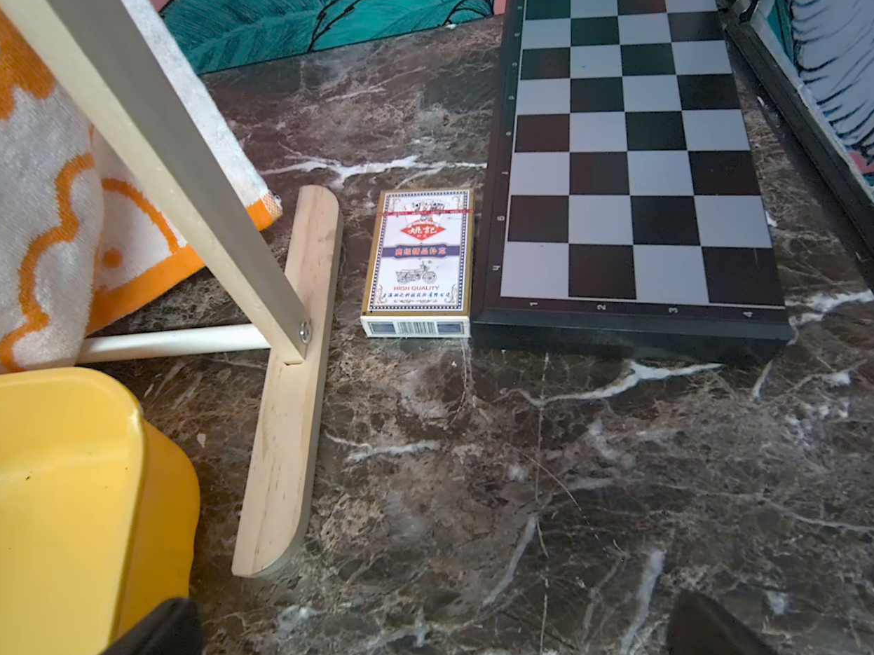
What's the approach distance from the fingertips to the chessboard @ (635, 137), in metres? 0.231 metres
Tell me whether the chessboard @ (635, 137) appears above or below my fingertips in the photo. above
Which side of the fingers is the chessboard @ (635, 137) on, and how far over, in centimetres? right 11.7 centimetres
